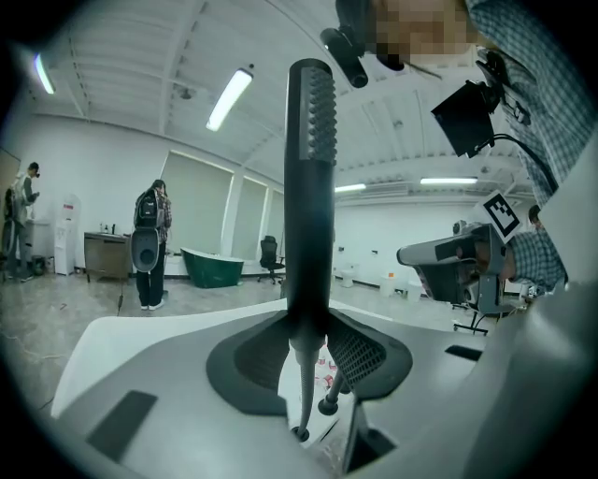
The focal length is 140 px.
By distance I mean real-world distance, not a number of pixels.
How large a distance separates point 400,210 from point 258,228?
4.150 meters

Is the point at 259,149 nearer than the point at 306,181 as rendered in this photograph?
No

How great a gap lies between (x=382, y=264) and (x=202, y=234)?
489.8cm

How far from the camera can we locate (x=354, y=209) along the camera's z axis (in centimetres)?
458.2

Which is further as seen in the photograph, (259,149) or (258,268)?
(258,268)

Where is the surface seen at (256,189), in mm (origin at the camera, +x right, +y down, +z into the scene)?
(-1270, -1376, 3721)

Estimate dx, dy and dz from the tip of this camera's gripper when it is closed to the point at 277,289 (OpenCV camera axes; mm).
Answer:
(-537, 1071, 2874)

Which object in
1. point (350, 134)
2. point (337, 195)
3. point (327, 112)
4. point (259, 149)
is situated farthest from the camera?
point (337, 195)

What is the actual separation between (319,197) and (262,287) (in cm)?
318.8

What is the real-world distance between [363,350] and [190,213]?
11.774 ft

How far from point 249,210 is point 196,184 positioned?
4.734 feet

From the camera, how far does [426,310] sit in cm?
222.4

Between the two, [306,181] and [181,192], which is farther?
[181,192]

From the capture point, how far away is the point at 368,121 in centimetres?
172.5

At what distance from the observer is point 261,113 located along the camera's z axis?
1.814 metres

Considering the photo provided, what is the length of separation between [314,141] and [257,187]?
4.127 meters

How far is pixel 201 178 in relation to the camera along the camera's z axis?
2664mm

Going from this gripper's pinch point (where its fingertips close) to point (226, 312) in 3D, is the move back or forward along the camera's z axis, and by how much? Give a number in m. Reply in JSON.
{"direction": "forward", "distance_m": 0.600}

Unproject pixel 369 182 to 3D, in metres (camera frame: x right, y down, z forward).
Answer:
(1.890, -1.563, 3.585)

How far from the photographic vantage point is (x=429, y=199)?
287.6 centimetres

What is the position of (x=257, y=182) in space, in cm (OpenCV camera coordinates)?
(-125.2, -156.9, 371.7)

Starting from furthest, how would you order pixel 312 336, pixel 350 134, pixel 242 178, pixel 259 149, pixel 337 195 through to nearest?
1. pixel 337 195
2. pixel 242 178
3. pixel 259 149
4. pixel 350 134
5. pixel 312 336

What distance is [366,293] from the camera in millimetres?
3439

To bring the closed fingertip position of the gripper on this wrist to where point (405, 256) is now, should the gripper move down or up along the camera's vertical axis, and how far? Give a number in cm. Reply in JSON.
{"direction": "up", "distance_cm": 2.8}

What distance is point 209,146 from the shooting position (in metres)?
2.434

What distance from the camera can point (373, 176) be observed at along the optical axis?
3.071 metres

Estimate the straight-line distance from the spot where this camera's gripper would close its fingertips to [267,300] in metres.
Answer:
2.515
